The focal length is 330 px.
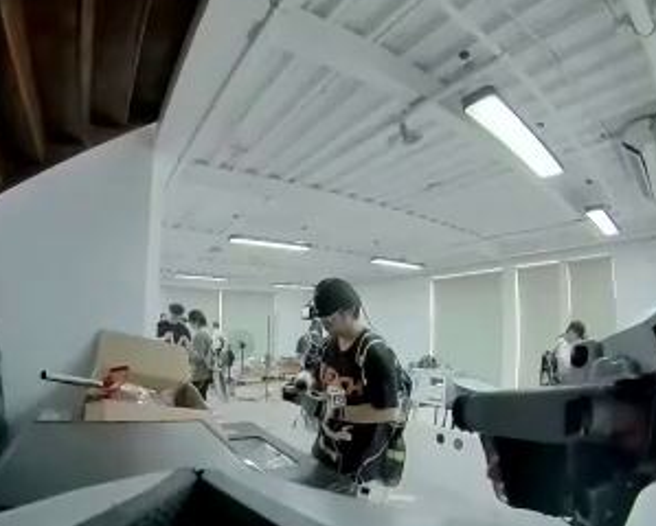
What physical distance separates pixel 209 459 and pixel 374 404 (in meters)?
0.949

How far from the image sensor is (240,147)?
8.953ft

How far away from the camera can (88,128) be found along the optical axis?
62.39 inches

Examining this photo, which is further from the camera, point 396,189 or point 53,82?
point 396,189

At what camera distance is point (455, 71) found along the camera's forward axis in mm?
2034

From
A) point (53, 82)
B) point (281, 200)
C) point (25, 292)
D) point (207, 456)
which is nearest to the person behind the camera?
point (207, 456)

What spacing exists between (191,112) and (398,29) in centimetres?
122.5

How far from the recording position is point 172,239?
447.4 centimetres

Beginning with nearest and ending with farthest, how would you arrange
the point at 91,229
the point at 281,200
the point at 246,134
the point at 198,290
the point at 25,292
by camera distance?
the point at 25,292 < the point at 91,229 < the point at 246,134 < the point at 281,200 < the point at 198,290

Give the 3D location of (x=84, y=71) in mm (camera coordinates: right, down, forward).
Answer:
(-986, -924, 1127)

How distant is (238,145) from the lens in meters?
2.687

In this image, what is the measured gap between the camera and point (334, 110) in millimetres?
2395

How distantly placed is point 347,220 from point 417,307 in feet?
9.457

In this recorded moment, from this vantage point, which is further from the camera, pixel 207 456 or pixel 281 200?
pixel 281 200

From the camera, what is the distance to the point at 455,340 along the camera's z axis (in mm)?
6407

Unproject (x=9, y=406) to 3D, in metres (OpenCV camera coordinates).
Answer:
(-1.714, 0.797, 1.150)

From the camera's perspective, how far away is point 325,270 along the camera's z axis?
6224 millimetres

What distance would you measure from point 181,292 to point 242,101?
394.0cm

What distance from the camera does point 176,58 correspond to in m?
1.578

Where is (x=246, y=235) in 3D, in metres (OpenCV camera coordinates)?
(-1.086, -0.395, 4.522)

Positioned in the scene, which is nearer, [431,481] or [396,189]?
[431,481]

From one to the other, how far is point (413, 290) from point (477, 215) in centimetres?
245.5

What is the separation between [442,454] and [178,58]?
3865mm
